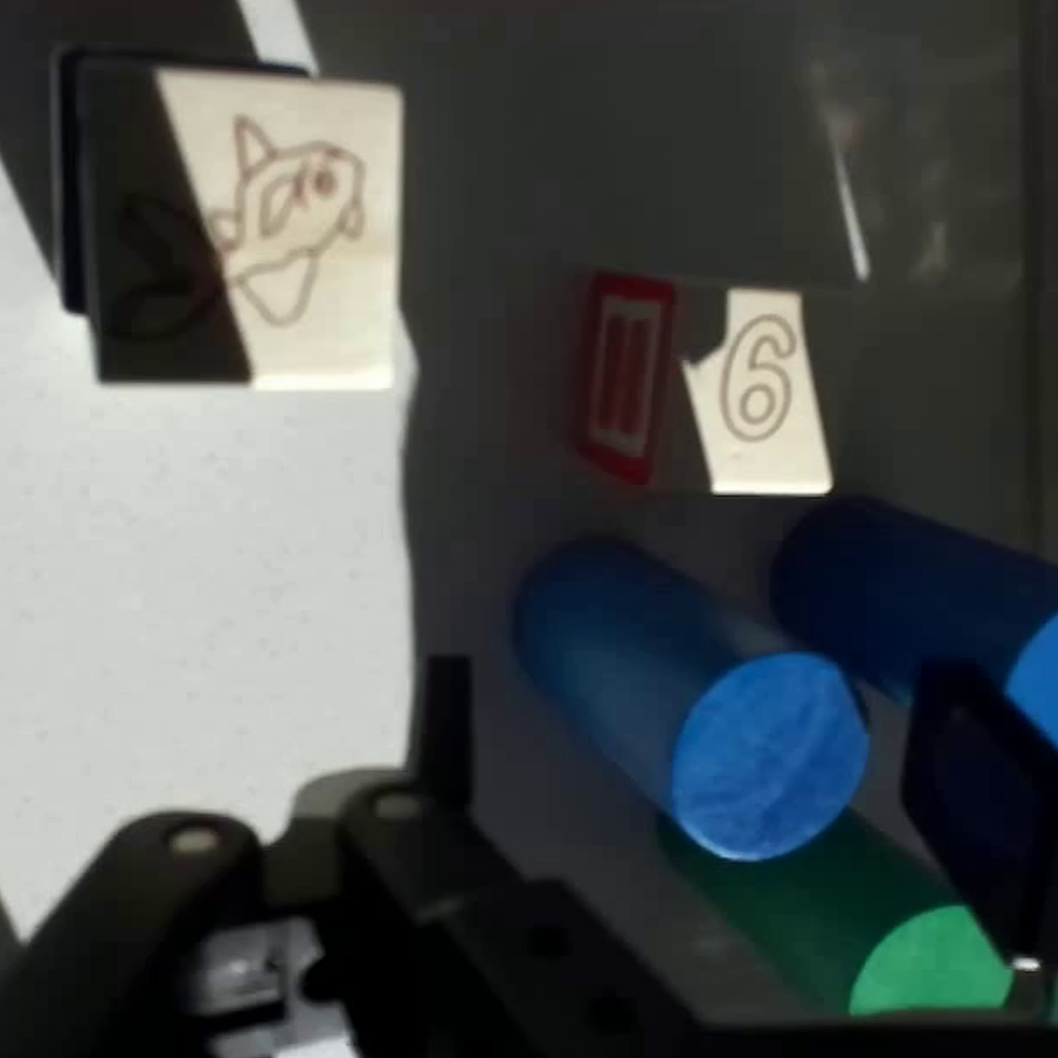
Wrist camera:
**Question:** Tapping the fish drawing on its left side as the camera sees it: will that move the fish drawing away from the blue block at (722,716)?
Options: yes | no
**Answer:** no

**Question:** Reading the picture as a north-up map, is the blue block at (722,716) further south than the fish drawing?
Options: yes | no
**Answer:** yes

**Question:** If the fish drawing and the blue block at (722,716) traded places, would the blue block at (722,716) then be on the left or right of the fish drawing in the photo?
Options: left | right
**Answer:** left

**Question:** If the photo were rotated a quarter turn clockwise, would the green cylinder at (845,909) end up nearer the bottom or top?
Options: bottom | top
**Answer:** bottom

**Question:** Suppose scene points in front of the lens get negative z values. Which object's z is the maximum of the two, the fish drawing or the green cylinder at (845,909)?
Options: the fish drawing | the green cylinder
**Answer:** the fish drawing

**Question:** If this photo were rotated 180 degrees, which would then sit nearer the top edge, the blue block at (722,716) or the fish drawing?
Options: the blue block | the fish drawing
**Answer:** the blue block

